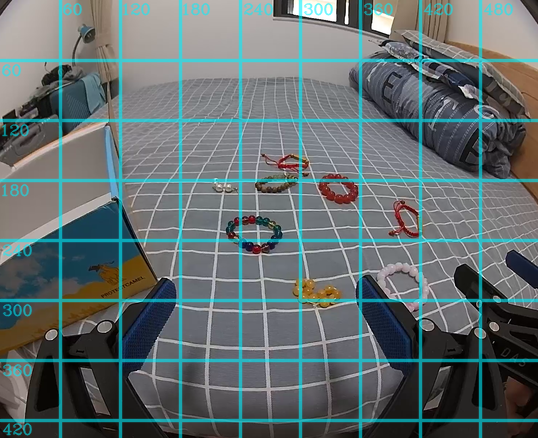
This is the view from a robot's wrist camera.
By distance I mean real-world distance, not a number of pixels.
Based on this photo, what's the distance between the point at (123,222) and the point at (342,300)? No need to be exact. roughly 21 cm
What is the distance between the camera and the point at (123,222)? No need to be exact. The depth is 15 cm.
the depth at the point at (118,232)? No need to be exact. Estimated at 15 cm.
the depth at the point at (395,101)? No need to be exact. Approximately 72 cm.
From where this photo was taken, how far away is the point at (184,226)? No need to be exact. Maybe 27 cm.
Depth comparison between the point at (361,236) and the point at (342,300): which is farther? The point at (361,236) is further away.
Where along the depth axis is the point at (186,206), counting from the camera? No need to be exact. It's 30 cm away.
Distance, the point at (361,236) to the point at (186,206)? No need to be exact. 24 cm or so.
